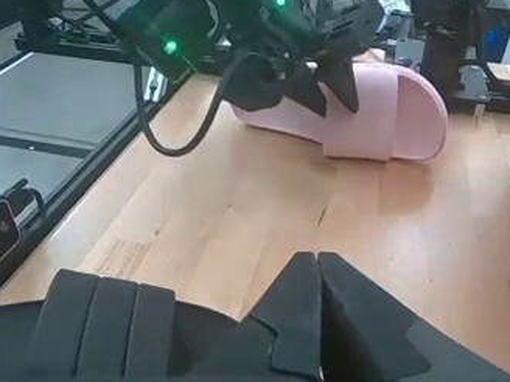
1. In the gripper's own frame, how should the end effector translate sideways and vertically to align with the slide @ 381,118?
Right by 10.2 cm, down by 5.2 cm
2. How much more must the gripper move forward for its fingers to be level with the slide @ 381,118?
42.4 cm
